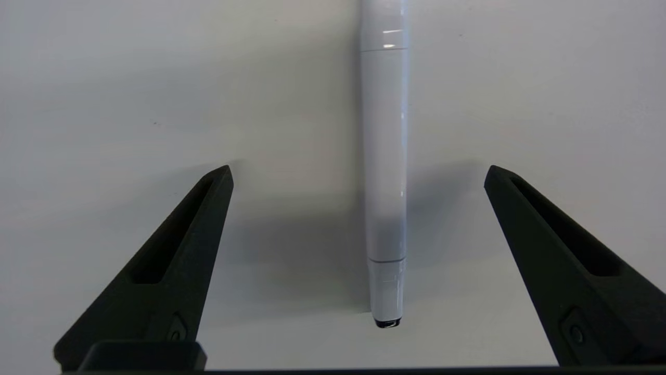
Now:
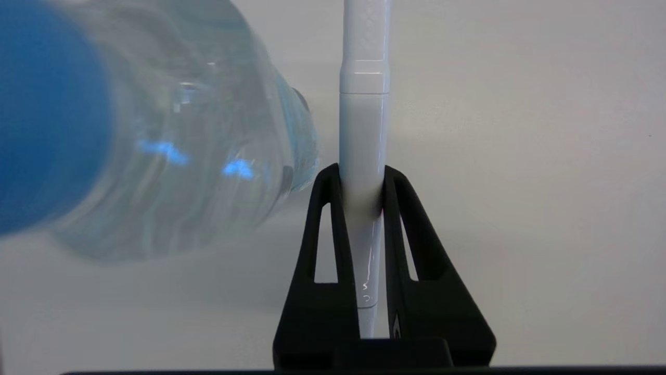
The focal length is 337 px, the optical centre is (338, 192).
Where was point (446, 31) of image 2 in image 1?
out of view
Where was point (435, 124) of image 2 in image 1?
out of view
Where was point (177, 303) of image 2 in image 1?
out of view
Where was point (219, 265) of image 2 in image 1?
out of view
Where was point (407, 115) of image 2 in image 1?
out of view
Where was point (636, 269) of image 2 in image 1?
[316, 29]
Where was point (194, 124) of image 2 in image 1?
out of view
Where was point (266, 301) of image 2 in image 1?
out of view
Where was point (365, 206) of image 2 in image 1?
moved
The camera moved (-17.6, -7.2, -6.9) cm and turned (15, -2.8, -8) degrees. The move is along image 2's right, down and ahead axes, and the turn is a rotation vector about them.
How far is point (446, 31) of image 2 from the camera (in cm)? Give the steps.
Match in image 1: out of view, so can't triangulate
Depth ≈ 19.3 cm
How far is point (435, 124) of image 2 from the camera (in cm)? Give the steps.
Match in image 1: out of view, so can't triangulate
Depth ≈ 19.7 cm
